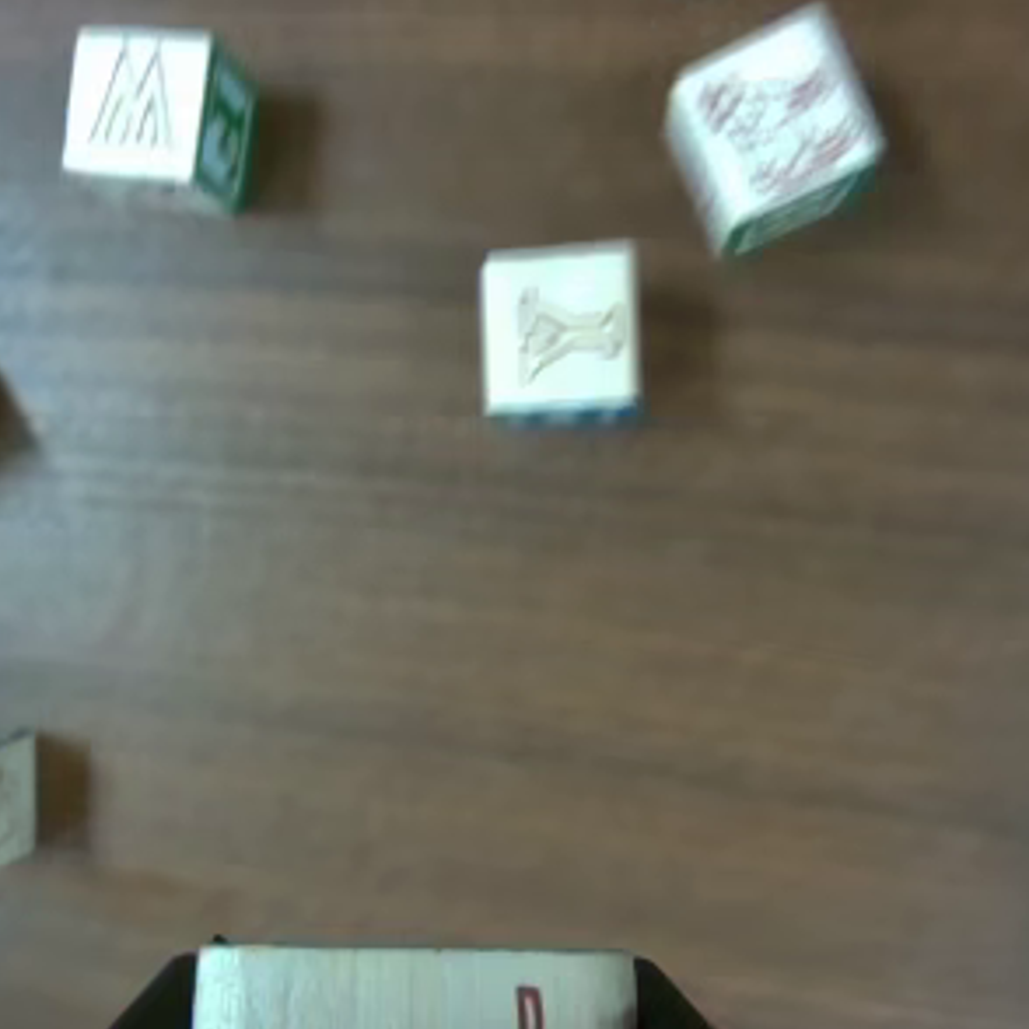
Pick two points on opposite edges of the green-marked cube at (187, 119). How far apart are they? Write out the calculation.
Real span ≈ 3.8 cm
Edge pixels: (72, 107), (253, 127)
Apparent span = √((253 - 72)² + (127 - 107)²) = 182 px
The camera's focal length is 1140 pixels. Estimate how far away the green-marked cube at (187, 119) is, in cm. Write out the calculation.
Depth = focal length × real span / apparent span = 1140 × 3.8 / 182 = 23.8 cm
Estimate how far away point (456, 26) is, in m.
0.251
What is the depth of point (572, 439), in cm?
25.2
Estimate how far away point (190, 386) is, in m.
0.268
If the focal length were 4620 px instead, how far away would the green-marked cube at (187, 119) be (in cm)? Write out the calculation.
Depth = focal length × real span / apparent span = 4620 × 3.8 / 182 = 96.5 cm
